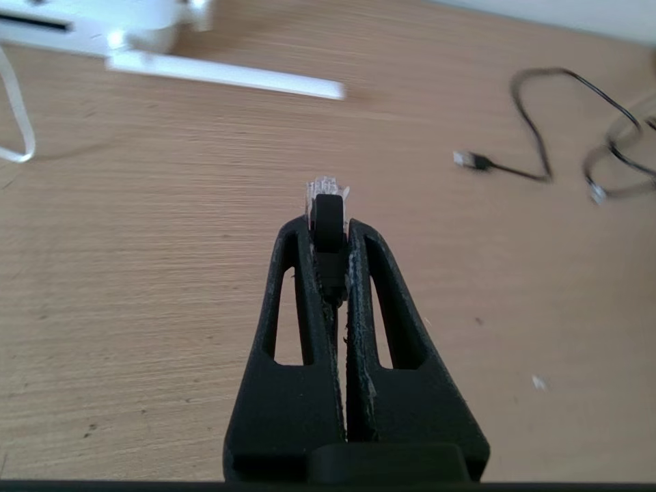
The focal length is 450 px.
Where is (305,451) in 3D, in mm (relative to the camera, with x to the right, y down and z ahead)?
(-4, 32, 68)

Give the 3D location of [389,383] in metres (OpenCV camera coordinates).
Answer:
(0.011, 0.025, 0.080)

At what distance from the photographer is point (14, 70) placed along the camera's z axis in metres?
0.29

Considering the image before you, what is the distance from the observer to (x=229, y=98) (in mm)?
336

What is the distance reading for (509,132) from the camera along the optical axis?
439 mm

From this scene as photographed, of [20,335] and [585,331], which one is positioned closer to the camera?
[20,335]

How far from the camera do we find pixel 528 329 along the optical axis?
355mm

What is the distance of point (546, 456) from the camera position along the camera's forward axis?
1.038 feet

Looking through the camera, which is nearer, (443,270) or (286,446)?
(286,446)

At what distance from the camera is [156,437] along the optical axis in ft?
0.79

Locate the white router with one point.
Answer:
(77, 17)

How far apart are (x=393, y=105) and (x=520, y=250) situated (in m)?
0.16

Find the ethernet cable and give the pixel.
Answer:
(329, 236)

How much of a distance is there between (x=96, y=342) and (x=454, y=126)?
0.34 m

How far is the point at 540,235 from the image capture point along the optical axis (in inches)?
15.75

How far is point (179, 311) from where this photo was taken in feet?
0.88

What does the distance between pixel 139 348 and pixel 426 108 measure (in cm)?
31.2

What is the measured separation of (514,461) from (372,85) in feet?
1.02

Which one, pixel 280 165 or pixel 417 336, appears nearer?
pixel 417 336
